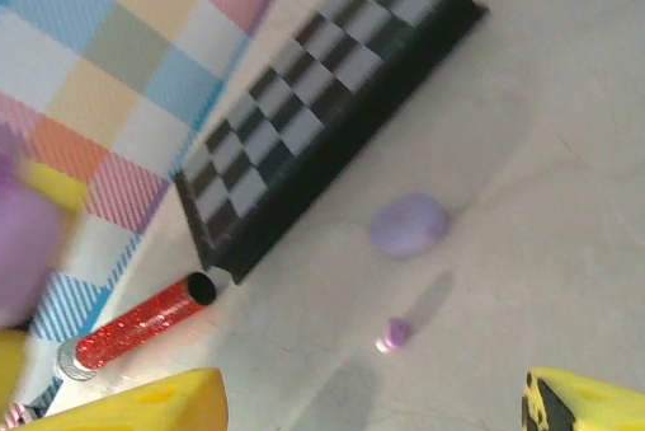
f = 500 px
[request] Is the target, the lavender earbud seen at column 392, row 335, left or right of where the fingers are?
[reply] Right
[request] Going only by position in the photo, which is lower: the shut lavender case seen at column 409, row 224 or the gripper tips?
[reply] The gripper tips
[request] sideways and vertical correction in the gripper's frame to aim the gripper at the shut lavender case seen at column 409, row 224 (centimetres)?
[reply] Right 3.0 centimetres and down 10.1 centimetres
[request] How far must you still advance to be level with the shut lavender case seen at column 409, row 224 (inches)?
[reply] About 10.0 inches
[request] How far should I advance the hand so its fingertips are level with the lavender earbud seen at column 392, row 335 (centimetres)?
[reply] About 20.6 centimetres
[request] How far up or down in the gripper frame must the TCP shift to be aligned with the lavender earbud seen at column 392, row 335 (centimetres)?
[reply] Down 16.3 centimetres
